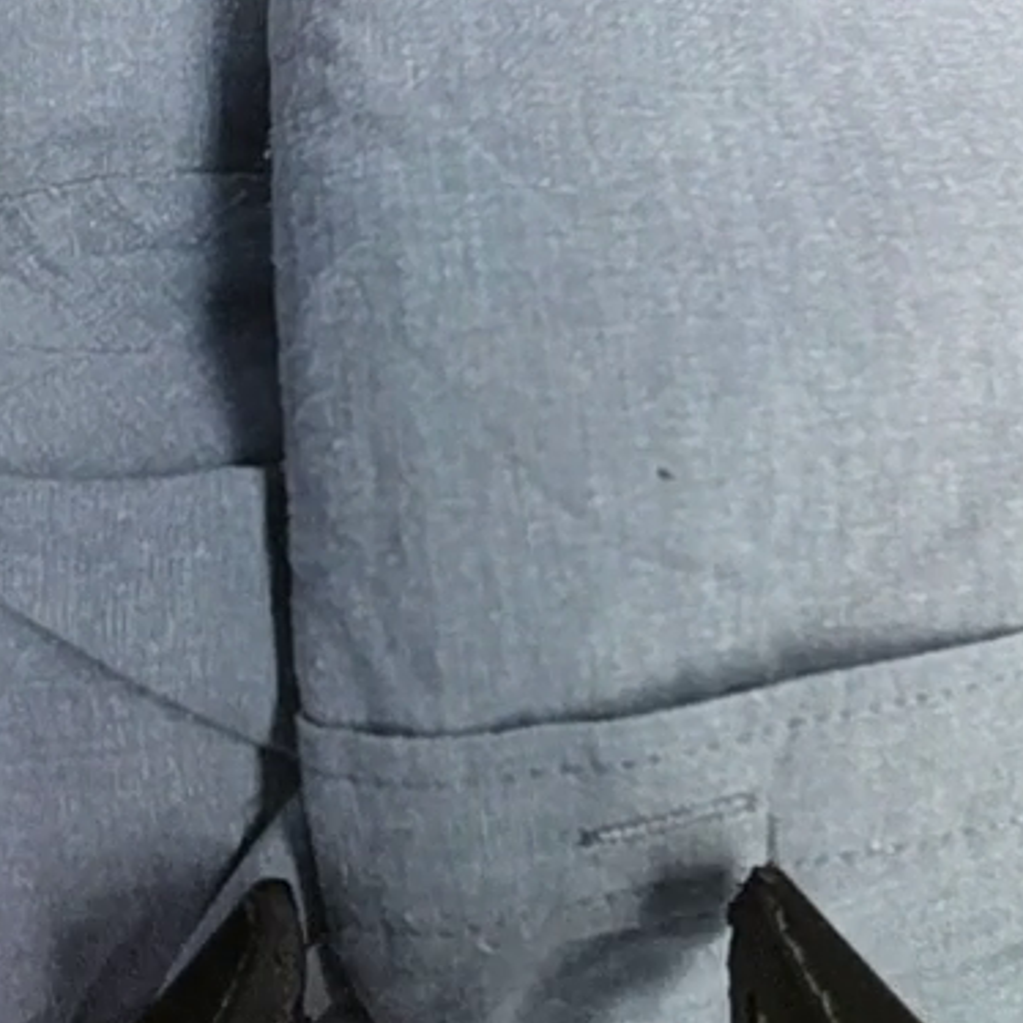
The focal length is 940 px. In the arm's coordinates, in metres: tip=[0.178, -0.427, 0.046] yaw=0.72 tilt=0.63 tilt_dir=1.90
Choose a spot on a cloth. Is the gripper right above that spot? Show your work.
Cloth: pixel (720, 310)
Going straight down, the gripper lands at: (520, 918)
Error right in the image ≈ 0.023 m
Error up in the image ≈ 0.067 m
Image right, in the arm's axes = (cos(yaw), sin(yaw)) = (cos(0.72), sin(0.72)) = (0.752, 0.659)
Image up, in the arm's axes = (-sin(yaw), cos(yaw)) = (-0.659, 0.752)
Move = error right × image right + error up × image up = 0.023 × (0.752, 0.659) + 0.067 × (-0.659, 0.752) = (-0.027, 0.066) m
New position = tip + move = (0.178, -0.427) + (-0.027, 0.066) = (0.151, -0.361) m
Length of the move = √((-0.027)² + 0.066²) = 0.071 m
Lined up (within 0.02 m)? 0.071 ≥ 0.02, so no
